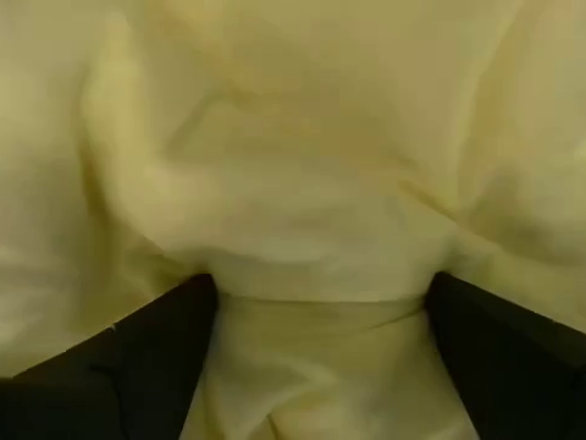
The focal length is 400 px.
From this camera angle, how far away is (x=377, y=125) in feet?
0.298

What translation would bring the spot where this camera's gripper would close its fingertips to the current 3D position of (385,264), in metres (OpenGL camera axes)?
(0.012, 0.008, 0.017)

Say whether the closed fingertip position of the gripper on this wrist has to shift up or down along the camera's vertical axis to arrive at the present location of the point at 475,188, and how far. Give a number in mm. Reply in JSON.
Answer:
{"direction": "up", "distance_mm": 26}

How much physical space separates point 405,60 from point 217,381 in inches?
3.47

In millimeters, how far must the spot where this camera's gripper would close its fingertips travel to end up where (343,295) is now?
14

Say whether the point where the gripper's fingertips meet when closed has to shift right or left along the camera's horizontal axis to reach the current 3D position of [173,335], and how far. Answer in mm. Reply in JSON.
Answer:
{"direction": "left", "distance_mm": 33}

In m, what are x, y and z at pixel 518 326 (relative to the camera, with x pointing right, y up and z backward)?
(0.041, -0.020, -0.072)

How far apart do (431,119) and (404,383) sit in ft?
0.213

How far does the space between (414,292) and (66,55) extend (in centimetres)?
9.9

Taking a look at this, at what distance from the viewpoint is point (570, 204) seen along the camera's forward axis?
93 millimetres

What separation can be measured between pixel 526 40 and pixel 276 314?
8.6 cm

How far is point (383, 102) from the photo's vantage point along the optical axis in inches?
3.51

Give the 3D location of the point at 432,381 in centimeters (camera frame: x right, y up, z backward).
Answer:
(3.6, -4.1, -10.1)

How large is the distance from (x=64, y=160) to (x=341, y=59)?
6.7 cm

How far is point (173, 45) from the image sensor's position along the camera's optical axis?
8.6cm

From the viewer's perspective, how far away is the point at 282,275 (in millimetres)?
93

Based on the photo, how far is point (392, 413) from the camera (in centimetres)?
9.9

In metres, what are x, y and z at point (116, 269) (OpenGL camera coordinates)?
(-0.044, -0.012, -0.097)

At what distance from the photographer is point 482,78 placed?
3.58 inches

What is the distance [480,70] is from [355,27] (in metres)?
0.031

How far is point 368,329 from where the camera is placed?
97 mm

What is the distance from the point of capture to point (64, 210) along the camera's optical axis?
91 millimetres
